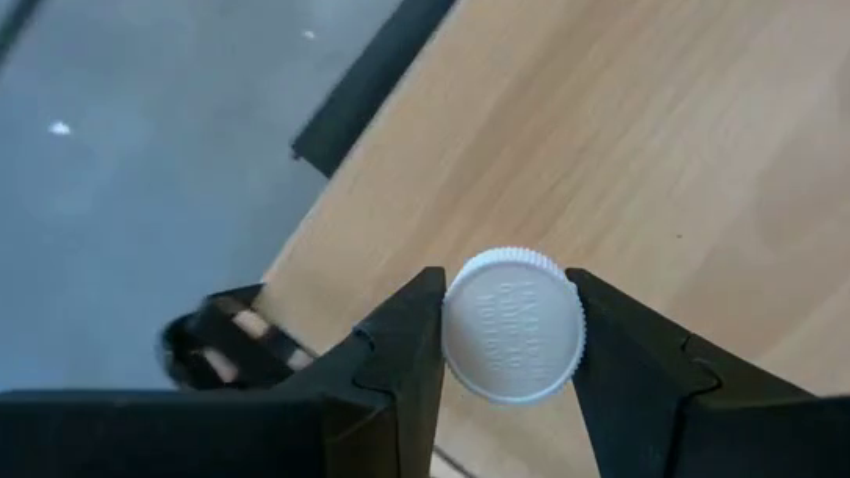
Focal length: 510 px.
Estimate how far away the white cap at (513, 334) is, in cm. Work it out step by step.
Real size ≈ 2.9 cm
Opposite edges: (513, 248), (513, 403)
Size in pixels = 403 - 248 = 155 px
Distance from the camera = focal length · real size / size in pixels = 510 · 2.9 / 155 = 9.5 cm
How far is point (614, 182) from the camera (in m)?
0.164
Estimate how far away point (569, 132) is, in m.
0.167
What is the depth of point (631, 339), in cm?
7.4
